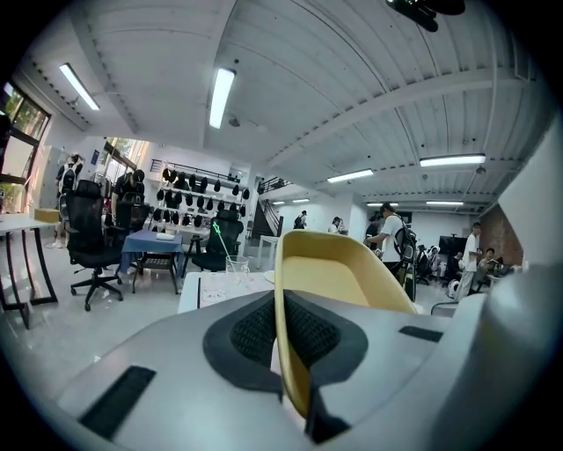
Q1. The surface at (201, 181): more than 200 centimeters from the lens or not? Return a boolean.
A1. true

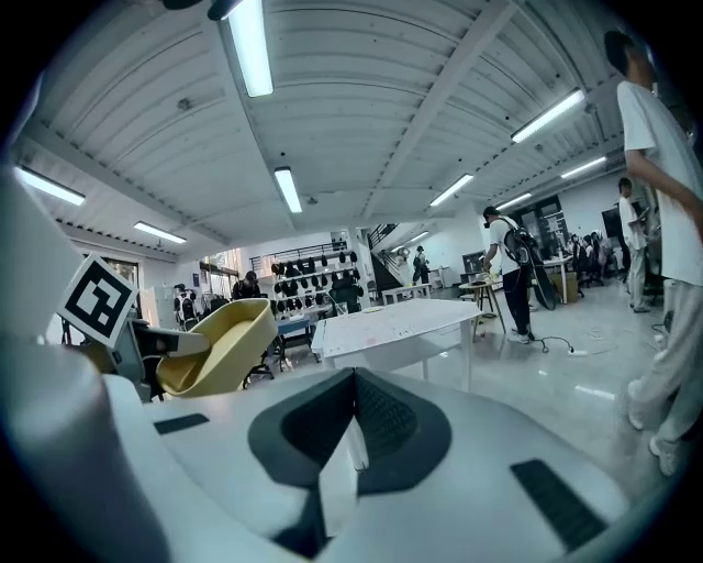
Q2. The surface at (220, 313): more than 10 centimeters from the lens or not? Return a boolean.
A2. true

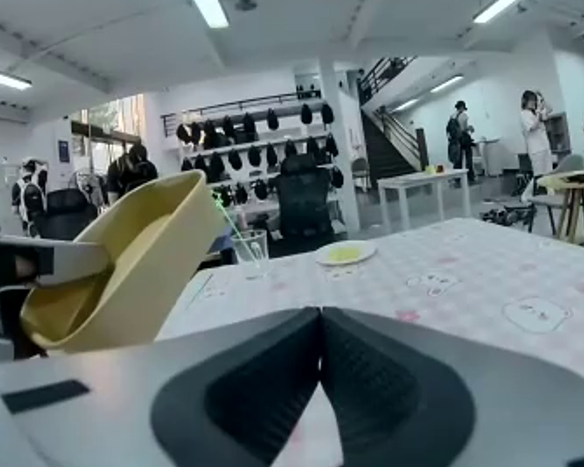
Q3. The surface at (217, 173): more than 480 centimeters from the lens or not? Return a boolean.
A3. false

